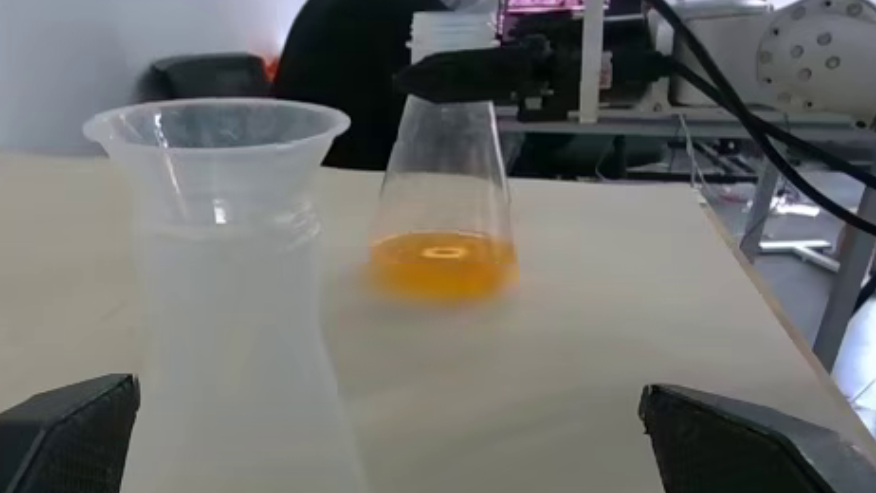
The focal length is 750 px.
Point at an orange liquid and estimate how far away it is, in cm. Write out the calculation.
Position in the image: (427, 264)
Edge pixels: (370, 266), (516, 266)
Size in the image = 516 - 370 = 146 px
Real size ≈ 8.8 cm
Depth = focal length · real size / size in the image = 750 · 8.8 / 146 = 45.2 cm
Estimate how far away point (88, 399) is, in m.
0.09
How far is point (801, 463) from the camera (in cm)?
7.0
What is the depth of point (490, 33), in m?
0.35
